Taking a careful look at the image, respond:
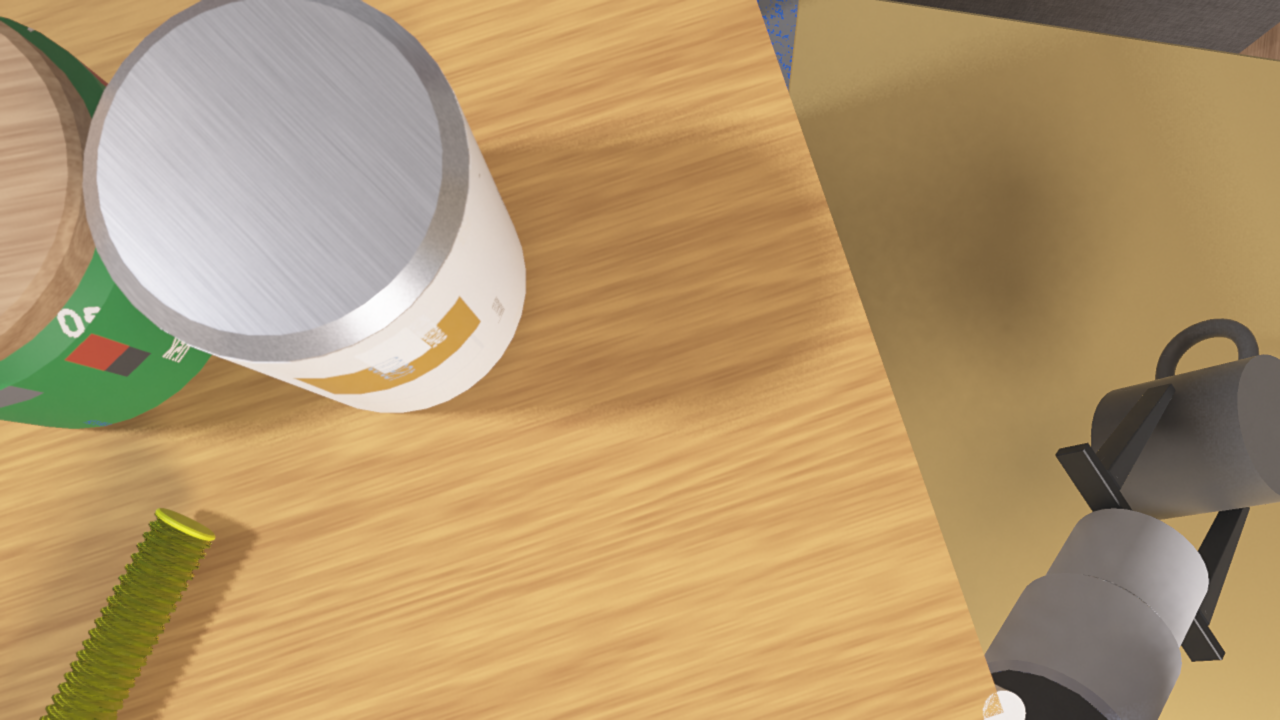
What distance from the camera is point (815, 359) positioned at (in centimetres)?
35.1

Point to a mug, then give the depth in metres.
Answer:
(1204,430), 0.655 metres

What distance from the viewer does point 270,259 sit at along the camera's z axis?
0.230 metres

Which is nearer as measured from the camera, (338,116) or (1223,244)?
(338,116)

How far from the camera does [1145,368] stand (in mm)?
838

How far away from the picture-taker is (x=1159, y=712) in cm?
57.4

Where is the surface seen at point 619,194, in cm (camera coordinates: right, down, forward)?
(-0.5, -4.3, 35.6)

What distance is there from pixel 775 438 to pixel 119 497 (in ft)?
0.543

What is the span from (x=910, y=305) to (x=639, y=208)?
1.689 ft

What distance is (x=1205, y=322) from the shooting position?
0.723 m

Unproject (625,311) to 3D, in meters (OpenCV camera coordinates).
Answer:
(-0.004, -0.012, 0.352)

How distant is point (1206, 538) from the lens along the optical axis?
27.00 inches

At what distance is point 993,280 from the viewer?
0.845 meters

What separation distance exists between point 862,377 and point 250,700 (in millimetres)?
172

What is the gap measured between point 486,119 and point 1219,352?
2.044 ft

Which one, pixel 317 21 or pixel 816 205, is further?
pixel 816 205

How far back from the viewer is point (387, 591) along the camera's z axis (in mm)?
344

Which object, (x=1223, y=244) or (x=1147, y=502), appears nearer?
(x=1147, y=502)
